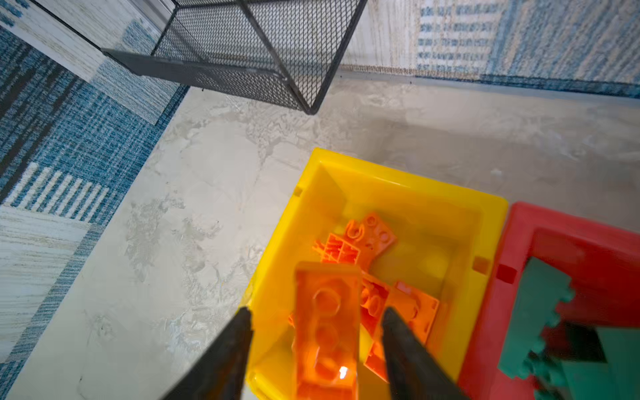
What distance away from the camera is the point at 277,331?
18.3 centimetres

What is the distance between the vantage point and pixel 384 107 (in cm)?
24.9

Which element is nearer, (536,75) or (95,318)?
(536,75)

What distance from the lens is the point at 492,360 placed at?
0.10 metres

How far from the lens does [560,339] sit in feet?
0.46

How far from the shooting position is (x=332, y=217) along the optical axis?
0.21 m

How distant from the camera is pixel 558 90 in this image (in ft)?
0.68

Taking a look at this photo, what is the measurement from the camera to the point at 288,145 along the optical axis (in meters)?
0.28

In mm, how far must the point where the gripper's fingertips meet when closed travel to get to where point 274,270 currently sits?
66

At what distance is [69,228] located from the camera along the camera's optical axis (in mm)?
403

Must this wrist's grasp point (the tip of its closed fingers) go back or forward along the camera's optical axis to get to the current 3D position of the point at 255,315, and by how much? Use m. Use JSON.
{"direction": "forward", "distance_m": 0.057}

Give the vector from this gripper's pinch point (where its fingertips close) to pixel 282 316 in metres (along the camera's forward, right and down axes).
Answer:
(0.088, -0.026, 0.040)

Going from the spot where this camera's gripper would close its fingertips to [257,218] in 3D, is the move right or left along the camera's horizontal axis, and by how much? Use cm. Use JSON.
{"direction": "left", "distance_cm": 6.9}

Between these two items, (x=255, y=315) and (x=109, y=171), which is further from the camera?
(x=109, y=171)

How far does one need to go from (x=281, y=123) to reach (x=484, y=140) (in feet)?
0.74

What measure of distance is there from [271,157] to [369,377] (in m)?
0.23

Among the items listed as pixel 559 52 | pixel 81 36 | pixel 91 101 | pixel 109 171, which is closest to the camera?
pixel 559 52

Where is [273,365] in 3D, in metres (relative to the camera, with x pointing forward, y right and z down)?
(0.174, -0.033, 0.122)

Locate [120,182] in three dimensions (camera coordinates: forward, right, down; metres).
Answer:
(0.445, -0.387, -0.027)

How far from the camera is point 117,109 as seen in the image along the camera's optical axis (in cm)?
40.8

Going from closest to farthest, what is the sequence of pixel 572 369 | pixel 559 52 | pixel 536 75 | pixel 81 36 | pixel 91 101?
1. pixel 572 369
2. pixel 559 52
3. pixel 536 75
4. pixel 81 36
5. pixel 91 101

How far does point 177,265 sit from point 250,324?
0.25 m

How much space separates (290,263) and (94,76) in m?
0.47

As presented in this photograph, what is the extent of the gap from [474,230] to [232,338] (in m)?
0.13

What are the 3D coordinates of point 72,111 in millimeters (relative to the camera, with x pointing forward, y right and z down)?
(362, -393, -130)

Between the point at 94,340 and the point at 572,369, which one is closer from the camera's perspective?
the point at 572,369
